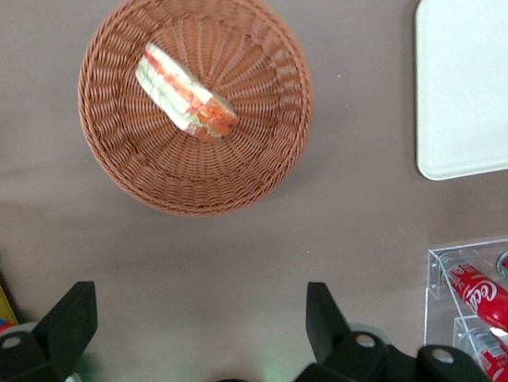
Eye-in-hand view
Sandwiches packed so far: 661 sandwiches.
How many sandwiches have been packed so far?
So far, 661 sandwiches have been packed.

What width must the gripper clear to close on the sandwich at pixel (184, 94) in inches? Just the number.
2.0

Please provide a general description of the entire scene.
A grey surface is viewed from above, with a round brown wicker basket holding a wrapped sandwich. A pale tray lies at the upper right, and red bottles rest in a clear container at the lower right. Black gripper parts are visible along the bottom edge.

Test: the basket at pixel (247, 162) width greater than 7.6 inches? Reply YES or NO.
YES

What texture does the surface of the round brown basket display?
A woven wicker texture

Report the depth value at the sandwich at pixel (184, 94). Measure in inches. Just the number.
15.2

